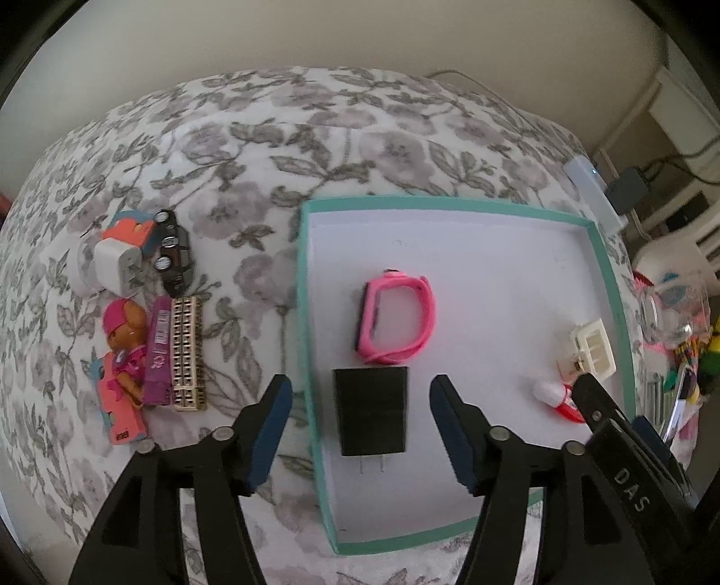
[request] Does the black plug adapter at pixel (371,410) appear deeper in the image than the spot at pixel (204,374)? (Y/N)
[reply] N
[request] Does the pink wristband at pixel (396,320) appear deeper in the image than the spot at pixel (293,85)? (Y/N)
[reply] N
[request] Does the spot at pixel (400,127) appear deeper in the image than the black toy car at pixel (173,254)? (Y/N)
[reply] Y
[request] More than 9.2cm between the camera and the red bottle at pixel (558,398)? (Y/N)
[reply] Y
[request] What is the true 3D distance from the black toy car at pixel (173,254) to the patterned box at pixel (186,353)?
[reply] ~7cm
[request] How far away does the cream plastic holder at pixel (593,347) sit from the point where this was shot?
[reply] ~17cm
[request] Who's farther from the camera here, the spot at pixel (443,117) or the patterned box at pixel (186,353)?
[reply] The spot at pixel (443,117)
